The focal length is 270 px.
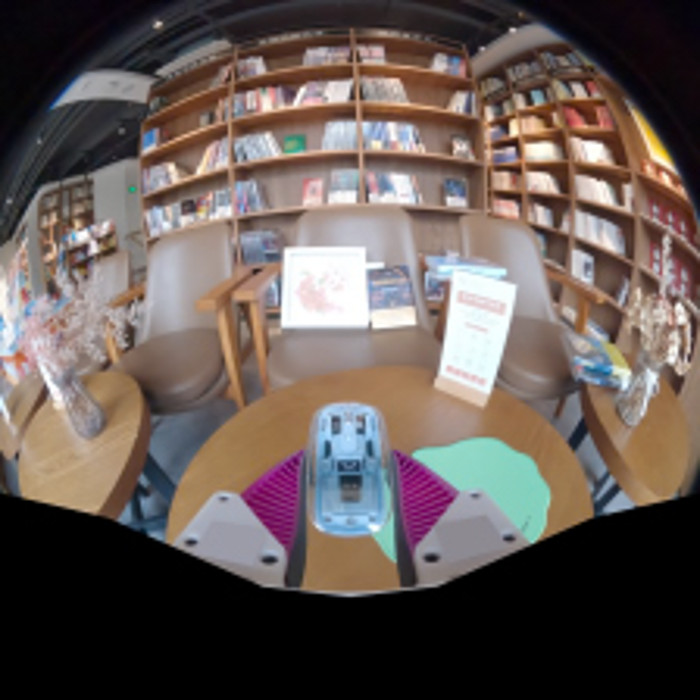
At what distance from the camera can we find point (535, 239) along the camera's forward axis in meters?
0.962

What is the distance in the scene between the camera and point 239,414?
43.9 cm

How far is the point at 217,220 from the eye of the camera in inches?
65.77

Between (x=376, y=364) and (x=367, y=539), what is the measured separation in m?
0.518

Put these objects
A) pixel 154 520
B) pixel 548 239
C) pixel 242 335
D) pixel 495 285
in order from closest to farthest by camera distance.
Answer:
pixel 495 285
pixel 154 520
pixel 242 335
pixel 548 239

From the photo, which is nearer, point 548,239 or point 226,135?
point 226,135

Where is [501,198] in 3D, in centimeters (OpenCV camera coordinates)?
(212.5, -211.4, 296.5)

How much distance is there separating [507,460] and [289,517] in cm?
36.6

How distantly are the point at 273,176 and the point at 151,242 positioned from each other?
1160 millimetres

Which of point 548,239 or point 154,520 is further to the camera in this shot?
point 548,239

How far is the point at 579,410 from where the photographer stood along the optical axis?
1087 mm

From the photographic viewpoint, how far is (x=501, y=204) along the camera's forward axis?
277.3 centimetres

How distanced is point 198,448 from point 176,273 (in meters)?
0.761

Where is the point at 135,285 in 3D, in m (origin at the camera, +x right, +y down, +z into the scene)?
(-1.071, -0.315, 1.019)

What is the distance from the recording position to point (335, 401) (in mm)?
467

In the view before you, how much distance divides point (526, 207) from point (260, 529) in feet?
11.270

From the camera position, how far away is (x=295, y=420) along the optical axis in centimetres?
43.0

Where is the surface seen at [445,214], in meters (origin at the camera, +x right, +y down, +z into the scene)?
(0.765, -1.086, 1.920)

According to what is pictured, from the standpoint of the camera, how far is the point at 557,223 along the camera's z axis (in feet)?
6.579

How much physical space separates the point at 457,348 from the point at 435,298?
1.731 m

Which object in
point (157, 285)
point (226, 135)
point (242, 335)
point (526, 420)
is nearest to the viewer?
point (526, 420)

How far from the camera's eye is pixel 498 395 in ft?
1.510

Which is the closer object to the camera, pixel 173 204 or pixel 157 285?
pixel 157 285
